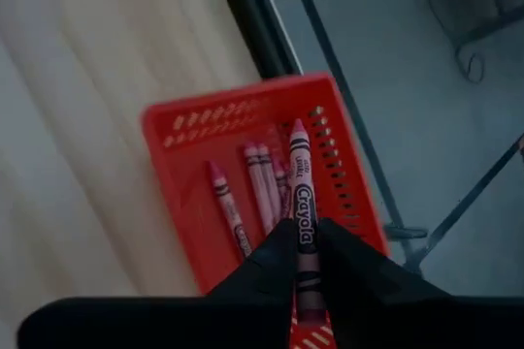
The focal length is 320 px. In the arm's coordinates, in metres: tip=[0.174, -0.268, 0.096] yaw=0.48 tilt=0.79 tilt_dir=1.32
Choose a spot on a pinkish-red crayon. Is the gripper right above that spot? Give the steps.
Pinkish-red crayon: pixel (300, 189)
Spot straight below the gripper: (198, 232)
Error right in the image ≈ -0.004 m
Error up in the image ≈ 0.013 m
Image right, in the arm's axes = (cos(yaw), sin(yaw)) = (cos(0.48), sin(0.48)) = (0.887, 0.462)
Image up, in the arm's axes = (-sin(yaw), cos(yaw)) = (-0.462, 0.887)
Move = error right × image right + error up × image up = -0.004 × (0.887, 0.462) + 0.013 × (-0.462, 0.887) = (-0.010, 0.010) m
New position = tip + move = (0.174, -0.268) + (-0.010, 0.010) = (0.164, -0.258) m
Distance to move = √((-0.010)² + 0.010²) = 0.014 m
Lined up (within 0.02 m)? 0.014 < 0.02, so yes
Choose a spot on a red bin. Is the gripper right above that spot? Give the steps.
Red bin: pixel (179, 166)
Spot straight below the gripper: (198, 232)
Error right in the image ≈ -0.015 m
Error up in the image ≈ 0.040 m
Image right, in the arm's axes = (cos(yaw), sin(yaw)) = (cos(0.48), sin(0.48)) = (0.887, 0.462)
Image up, in the arm's axes = (-sin(yaw), cos(yaw)) = (-0.462, 0.887)
Move = error right × image right + error up × image up = -0.015 × (0.887, 0.462) + 0.040 × (-0.462, 0.887) = (-0.032, 0.029) m
New position = tip + move = (0.174, -0.268) + (-0.032, 0.029) = (0.142, -0.239) m
Distance to move = √((-0.032)² + 0.029²) = 0.043 m
Lined up (within 0.02 m)? 0.043 ≥ 0.02, so no
